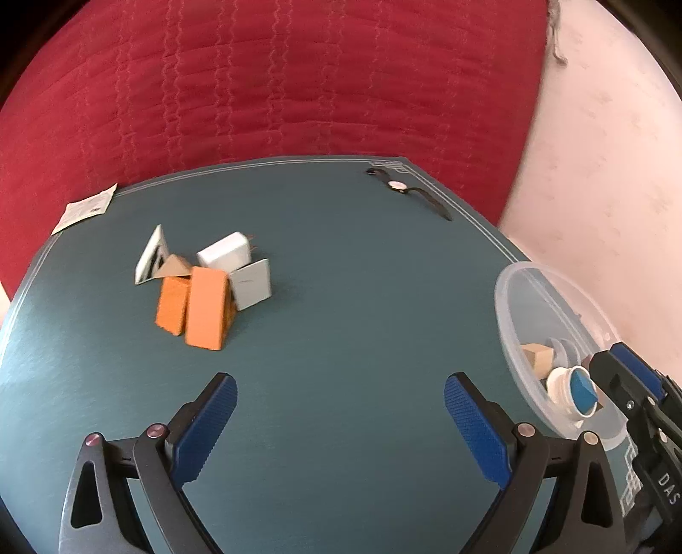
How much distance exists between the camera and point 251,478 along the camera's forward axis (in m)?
0.118

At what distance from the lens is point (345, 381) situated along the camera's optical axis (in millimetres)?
170

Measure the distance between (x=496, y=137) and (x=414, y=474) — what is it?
81.5 cm

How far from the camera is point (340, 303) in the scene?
0.217 meters

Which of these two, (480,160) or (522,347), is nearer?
(522,347)

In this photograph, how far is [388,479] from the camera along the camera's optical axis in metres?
0.126

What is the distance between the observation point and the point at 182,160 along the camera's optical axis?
1.248ft

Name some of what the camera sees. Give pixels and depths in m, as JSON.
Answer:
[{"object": "teal table", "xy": [341, 264], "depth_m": 0.251}, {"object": "orange blocks", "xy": [200, 307], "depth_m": 0.169}]

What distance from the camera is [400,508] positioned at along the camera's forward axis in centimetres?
11.2

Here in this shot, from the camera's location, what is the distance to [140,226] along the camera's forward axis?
10.51 inches

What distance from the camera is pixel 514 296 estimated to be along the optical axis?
237 mm

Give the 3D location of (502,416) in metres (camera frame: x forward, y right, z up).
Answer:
(0.072, 0.055, -0.041)

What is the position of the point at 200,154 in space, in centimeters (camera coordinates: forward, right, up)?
(39.0, -26.6, 27.2)

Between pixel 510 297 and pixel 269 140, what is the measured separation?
0.476 meters

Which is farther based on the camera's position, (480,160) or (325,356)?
(480,160)

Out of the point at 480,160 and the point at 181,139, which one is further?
the point at 480,160

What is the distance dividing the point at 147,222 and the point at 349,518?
38.7cm

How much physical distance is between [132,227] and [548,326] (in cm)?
53.6
